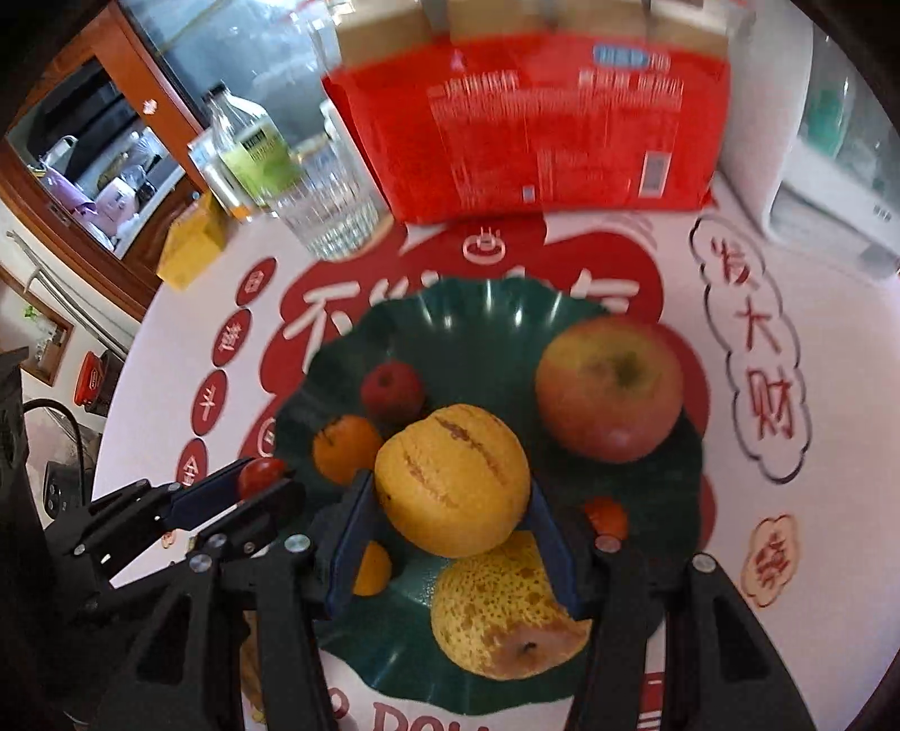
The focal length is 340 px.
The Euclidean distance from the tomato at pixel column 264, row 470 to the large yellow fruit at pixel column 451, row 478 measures 9.3 centimeters.
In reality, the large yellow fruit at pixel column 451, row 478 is 4.9 centimeters wide.
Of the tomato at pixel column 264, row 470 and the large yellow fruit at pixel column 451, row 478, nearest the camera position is the large yellow fruit.
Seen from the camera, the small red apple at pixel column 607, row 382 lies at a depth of 12.2 centimeters.
